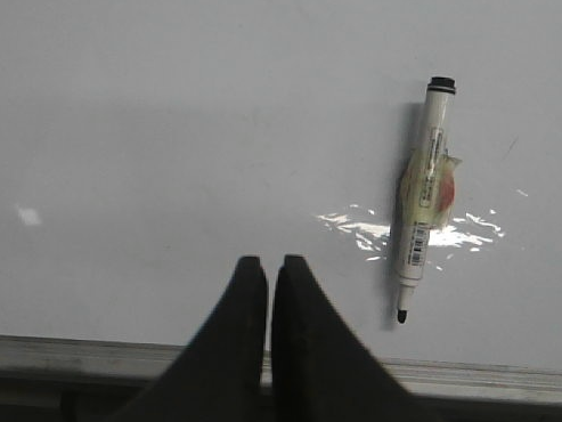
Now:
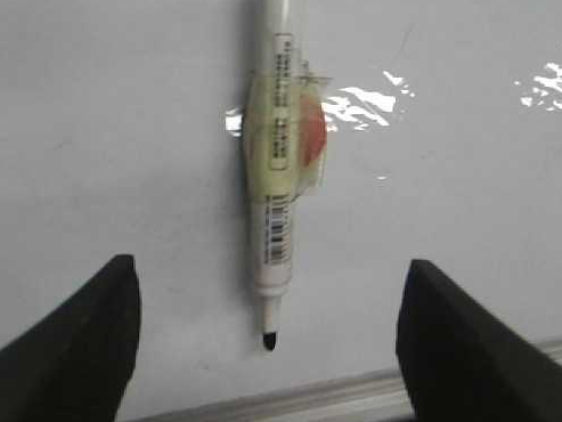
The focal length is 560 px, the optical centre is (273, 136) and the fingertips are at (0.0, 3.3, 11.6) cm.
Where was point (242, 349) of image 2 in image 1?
[380, 323]
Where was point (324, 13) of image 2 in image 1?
[460, 122]
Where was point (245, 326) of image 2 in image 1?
[385, 309]
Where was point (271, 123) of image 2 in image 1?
[423, 178]
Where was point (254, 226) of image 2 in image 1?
[403, 240]
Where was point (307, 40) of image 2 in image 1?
[447, 137]
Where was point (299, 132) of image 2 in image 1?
[438, 188]
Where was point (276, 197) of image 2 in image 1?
[420, 223]
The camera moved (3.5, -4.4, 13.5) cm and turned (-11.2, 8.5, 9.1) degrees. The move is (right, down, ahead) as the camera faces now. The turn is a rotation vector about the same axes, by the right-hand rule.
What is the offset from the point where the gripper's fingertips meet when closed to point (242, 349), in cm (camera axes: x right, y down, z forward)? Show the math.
Match in image 1: (380, 323)
Lens distortion: small
Without the rotation = (380, 323) rotated by (11.2, -8.5, -9.1) degrees = (311, 194)
Shift in y = 194 - 349 = -155 px
Pixels from centre = 194 - 136 = 58 px
Depth = (focal length × move down - pixels from centre × move ahead) / shift = (560 × (-4.4) - 58 × 13.5) / (-155) = (-2464 - 783) / (-155) = -3247 / (-155) = 20.9 cm
Right of the camera = (x - centre x) × depth / focal length = (242 - 273) × 20.9 / 560 = -1.2 cm
Down from the camera = (y - centre y) × depth / focal length = (349 - 136) × 20.9 / 560 = 7.9 cm
Offset = (right, down, depth) - fingertips = (-1.2, 7.9, 20.9) - (0.0, 3.3, 11.6) = (-1.2, 4.6, 9.3) cm
Between the fingers? no
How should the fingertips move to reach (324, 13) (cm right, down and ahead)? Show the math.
Match in image 1: (460, 122)
Lens distortion: small
Without the rotation = (460, 122) rotated by (11.2, -8.5, -9.1) degrees = (362, -10)
Shift in x = 362 - 324 = 38 px
Pixels from centre = 362 - 273 = 89 px
Depth = (focal length × move right - pixels from centre × move ahead) / shift = (560 × 3.5 - 89 × 13.5) / 38 = (1960 - 1201.5) / 38 = 758.5 / 38 = 20.0 cm
Right of the camera = (x - centre x) × depth / focal length = (324 - 273) × 20.0 / 560 = 1.8 cm
Down from the camera = (y - centre y) × depth / focal length = (13 - 136) × 20.0 / 560 = -4.4 cm
Offset = (right, down, depth) - fingertips = (1.8, -4.4, 20.0) - (0.0, 3.3, 11.6) = (1.8, -7.7, 8.4) cm
Between the fingers? no
